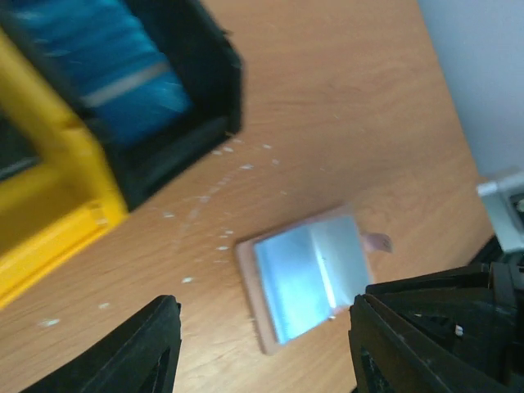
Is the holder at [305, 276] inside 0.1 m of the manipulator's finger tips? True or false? False.
